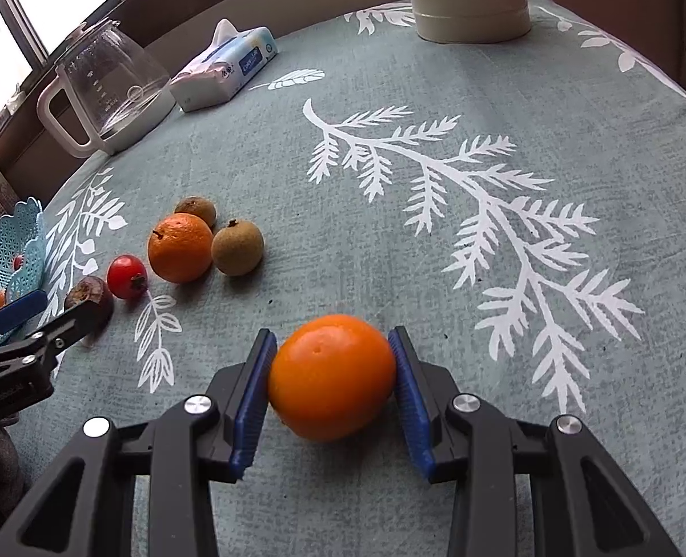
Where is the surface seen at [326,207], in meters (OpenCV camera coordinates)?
(-0.009, -0.038, 0.185)

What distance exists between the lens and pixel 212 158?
266 mm

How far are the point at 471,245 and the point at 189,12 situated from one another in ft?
2.148

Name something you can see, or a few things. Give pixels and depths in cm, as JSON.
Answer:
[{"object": "orange", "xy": [331, 376], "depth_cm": 9.7}, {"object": "dark fruit", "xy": [88, 297], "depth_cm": 19.2}]

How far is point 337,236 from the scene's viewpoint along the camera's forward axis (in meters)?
0.169

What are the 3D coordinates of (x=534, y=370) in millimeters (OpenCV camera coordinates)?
(65, 32, 105)

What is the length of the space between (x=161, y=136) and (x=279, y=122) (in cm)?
19.0

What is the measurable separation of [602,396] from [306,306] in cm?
12.5

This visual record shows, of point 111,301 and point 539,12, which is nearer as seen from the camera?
point 111,301

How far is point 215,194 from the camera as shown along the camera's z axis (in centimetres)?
23.6

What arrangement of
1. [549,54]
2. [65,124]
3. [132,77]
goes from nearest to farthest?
[549,54] < [132,77] < [65,124]

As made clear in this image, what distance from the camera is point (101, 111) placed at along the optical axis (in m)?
0.392

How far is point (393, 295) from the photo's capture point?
5.57 inches

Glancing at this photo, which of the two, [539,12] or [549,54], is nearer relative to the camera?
[549,54]

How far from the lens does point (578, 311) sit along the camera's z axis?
0.109 metres

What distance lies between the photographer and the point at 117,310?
0.203 metres

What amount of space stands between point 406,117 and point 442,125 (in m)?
0.027

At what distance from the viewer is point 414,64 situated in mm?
246
